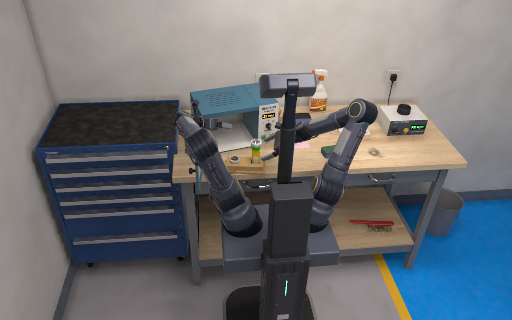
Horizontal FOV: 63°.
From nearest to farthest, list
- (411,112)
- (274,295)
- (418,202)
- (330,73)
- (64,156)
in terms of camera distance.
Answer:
(274,295), (64,156), (411,112), (330,73), (418,202)

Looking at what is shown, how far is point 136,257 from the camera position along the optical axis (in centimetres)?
255.3

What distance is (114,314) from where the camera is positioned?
2.398 meters

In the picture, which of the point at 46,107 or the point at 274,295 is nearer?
the point at 274,295

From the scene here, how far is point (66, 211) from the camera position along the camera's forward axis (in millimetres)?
2277

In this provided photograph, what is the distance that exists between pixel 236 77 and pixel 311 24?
0.514 meters

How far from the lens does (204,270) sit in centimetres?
266.7

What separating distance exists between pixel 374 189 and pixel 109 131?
1829 millimetres

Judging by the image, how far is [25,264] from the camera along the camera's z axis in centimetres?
196.4

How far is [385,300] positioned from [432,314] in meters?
0.270

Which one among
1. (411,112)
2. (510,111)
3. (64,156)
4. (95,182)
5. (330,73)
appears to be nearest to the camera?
(64,156)

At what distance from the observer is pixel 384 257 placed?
9.159 feet

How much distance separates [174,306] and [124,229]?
0.538m

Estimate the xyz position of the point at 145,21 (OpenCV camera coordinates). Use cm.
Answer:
(-57.9, -72.6, 219.3)

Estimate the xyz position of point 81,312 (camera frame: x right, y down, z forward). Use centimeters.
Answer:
(-100.2, 87.6, 240.3)

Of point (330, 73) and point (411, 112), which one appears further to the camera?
point (330, 73)

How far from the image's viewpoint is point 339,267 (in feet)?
8.904

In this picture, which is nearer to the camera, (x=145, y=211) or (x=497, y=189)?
(x=145, y=211)

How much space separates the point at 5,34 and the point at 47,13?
307mm

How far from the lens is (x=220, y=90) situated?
2.193 metres

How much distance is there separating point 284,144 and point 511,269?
7.215 feet

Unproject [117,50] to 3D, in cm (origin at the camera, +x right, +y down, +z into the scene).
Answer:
(-75.1, -59.3, 226.6)

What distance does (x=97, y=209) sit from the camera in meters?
2.296
